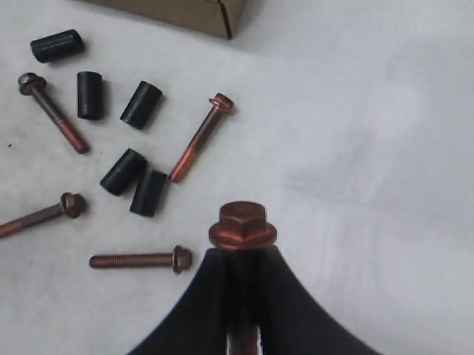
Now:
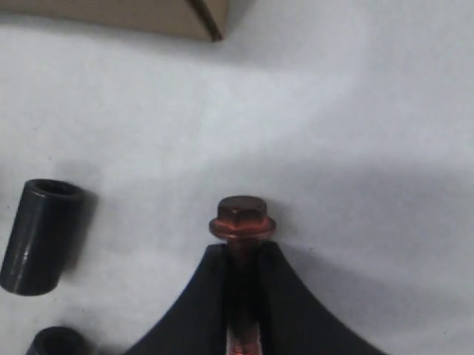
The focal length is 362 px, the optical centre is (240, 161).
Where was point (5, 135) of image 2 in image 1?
[125, 59]
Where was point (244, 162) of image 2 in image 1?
[230, 82]
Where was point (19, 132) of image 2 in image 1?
[132, 58]
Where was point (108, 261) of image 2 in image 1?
[161, 120]
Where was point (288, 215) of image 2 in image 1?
[247, 107]
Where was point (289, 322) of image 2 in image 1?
on the gripper
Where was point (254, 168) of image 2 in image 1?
[234, 85]
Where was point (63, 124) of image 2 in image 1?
[153, 57]
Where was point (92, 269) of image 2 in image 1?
[153, 124]
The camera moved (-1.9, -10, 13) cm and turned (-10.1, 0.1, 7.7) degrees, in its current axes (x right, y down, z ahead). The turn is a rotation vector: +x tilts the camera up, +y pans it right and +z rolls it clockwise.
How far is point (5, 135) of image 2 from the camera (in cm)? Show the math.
In image 1: (125, 59)
Lens distortion: small
Without the rotation = (125, 59) rotated by (10.1, -0.1, -7.7) degrees = (99, 4)
Shift in y = 4 - 135 = -131 px
Pixels from centre = 4 - 161 = -157 px
Depth = (focal length · move down - pixels from centre · move ahead) / shift = (362 · (-10) - (-157) · 13) / (-131) = (-3620 - (-2041)) / (-131) = -1579 / (-131) = 12.1 cm
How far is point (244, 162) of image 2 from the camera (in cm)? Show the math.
In image 1: (230, 82)
Lens distortion: small
Without the rotation = (230, 82) rotated by (10.1, -0.1, -7.7) degrees = (213, 14)
Shift in y = 14 - 162 = -148 px
Pixels from centre = 14 - 161 = -147 px
Depth = (focal length · move down - pixels from centre · move ahead) / shift = (362 · (-10) - (-147) · 13) / (-148) = (-3620 - (-1911)) / (-148) = -1709 / (-148) = 11.5 cm
